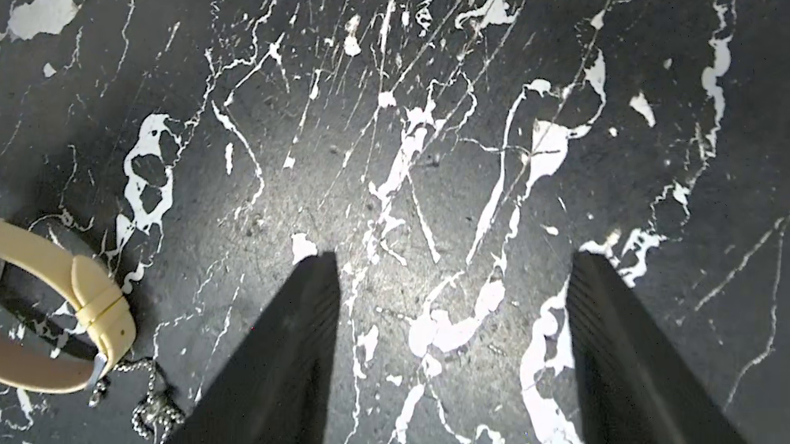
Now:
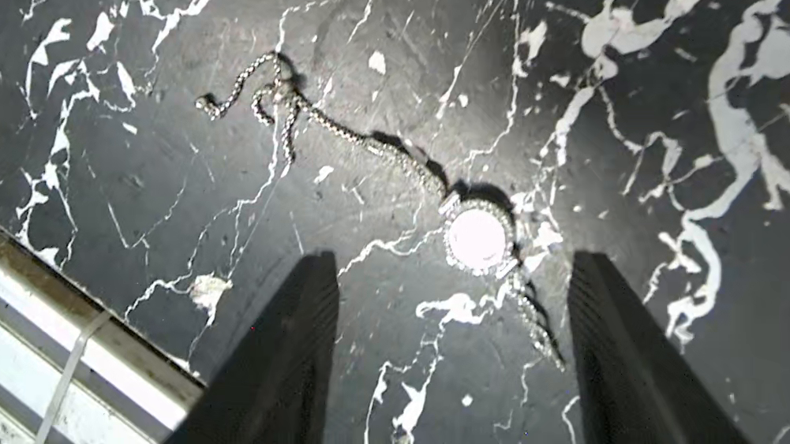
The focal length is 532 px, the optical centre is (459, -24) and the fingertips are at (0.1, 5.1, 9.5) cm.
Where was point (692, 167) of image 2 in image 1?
out of view
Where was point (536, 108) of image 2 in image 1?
[376, 408]
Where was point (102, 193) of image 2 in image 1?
out of view
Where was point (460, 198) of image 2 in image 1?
out of view
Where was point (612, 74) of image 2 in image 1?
[437, 372]
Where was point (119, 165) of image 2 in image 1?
out of view
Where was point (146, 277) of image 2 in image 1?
out of view
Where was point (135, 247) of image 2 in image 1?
out of view
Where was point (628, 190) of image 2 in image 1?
out of view
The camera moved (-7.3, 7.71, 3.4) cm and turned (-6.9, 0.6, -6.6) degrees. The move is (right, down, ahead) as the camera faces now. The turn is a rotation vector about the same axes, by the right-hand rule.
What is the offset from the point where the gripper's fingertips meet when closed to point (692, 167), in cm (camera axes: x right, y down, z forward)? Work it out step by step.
Match in image 1: out of view, so can't triangulate
Estimated depth ≈ 16.7 cm
Right of the camera ≈ 7.4 cm
Down from the camera ≈ 5.6 cm
Offset = (right, down, depth) − fingertips = (7.4, 5.6, 16.7) − (0.1, 5.1, 9.5) = (7.3, 0.5, 7.2) cm
Between the fingers? no
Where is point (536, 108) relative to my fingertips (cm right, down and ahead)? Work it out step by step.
Match in image 1: (376, 408)
Lens distortion: small
Corrected for the turn = (376, 408) rotated by (6.9, -0.6, 6.6) degrees = (336, 300)
Shift in x = 336 − 536 = -200 px
Pixels from centre = 336 − 459 = -123 px
Depth = (focal length × move right − pixels from centre × move ahead) / shift = (532 × (-7.3) − (-123) × 3.4) / (-200) = (-3883.6 − (-418.2)) / (-200) = -3465.4 / (-200) = 17.3 cm
Right of the camera ≈ 2.5 cm
Down from the camera ≈ 4.0 cm
Offset = (right, down, depth) − fingertips = (2.5, 4.0, 17.3) − (0.1, 5.1, 9.5) = (2.4, -1.1, 7.8) cm
Between the fingers? no
